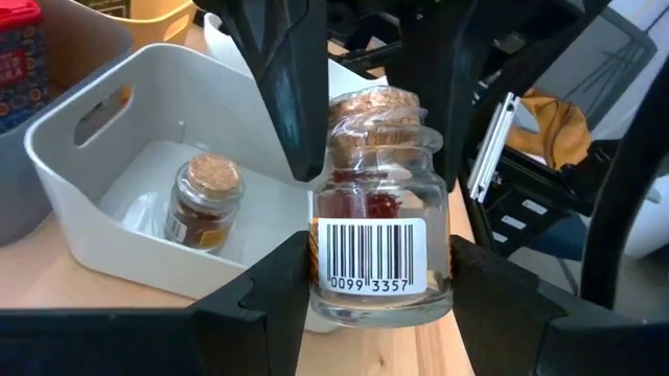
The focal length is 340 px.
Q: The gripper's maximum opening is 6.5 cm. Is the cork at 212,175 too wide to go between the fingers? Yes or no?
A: No
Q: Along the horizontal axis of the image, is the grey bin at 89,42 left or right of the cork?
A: Left
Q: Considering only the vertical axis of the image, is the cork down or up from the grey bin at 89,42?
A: Down
